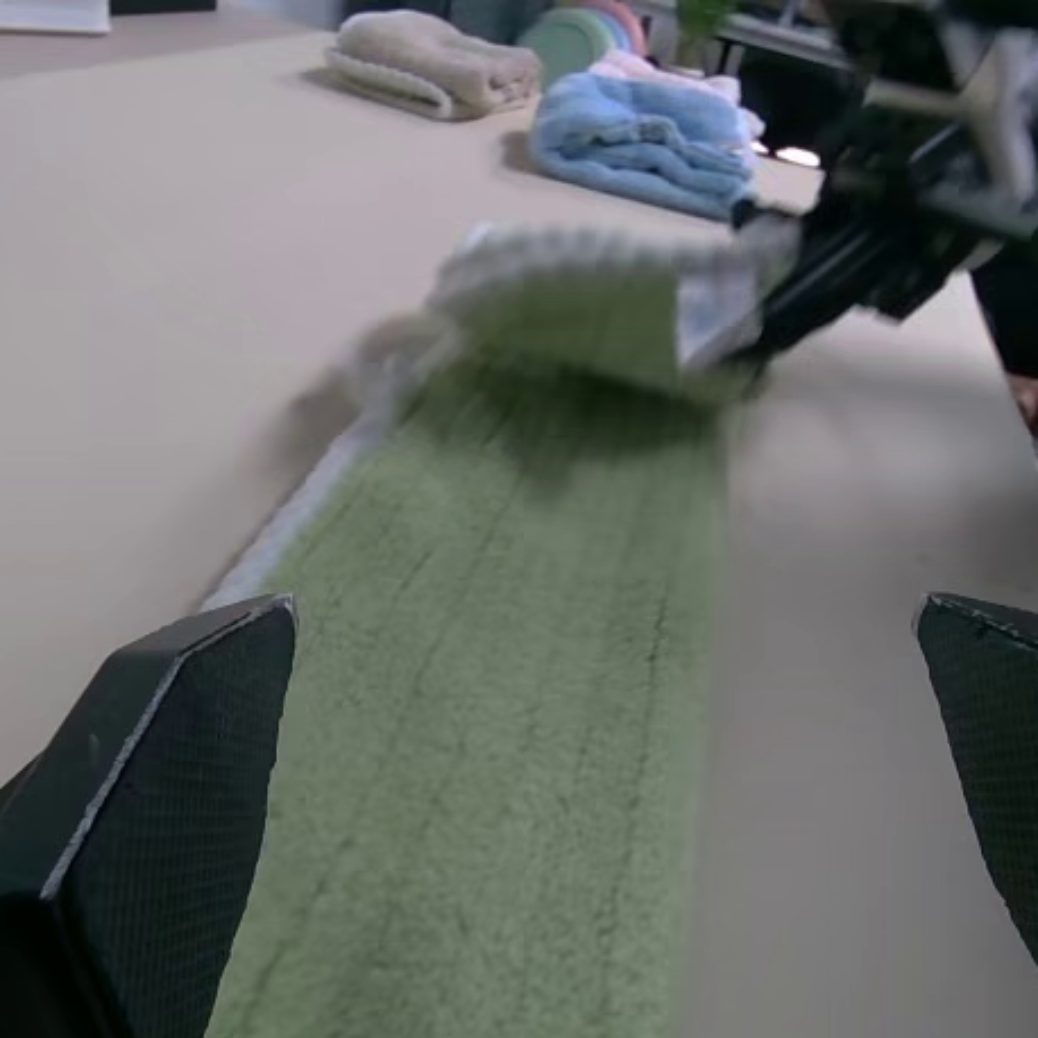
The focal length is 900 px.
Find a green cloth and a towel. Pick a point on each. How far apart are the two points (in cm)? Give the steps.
Green cloth: pixel (465, 912), depth ≈ 15.3 cm
Towel: pixel (662, 146), depth ≈ 58.1 cm
Gap in the image plane ≈ 34.2 cm
Depth gap = 58.1 - 15.3 = 42.8 cm
Distance = √(gap in the image plane² + depth gap²) = √(34.2² + 42.8²) = 54.8 cm
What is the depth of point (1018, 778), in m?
0.082
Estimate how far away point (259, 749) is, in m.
0.089
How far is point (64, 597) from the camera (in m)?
0.193
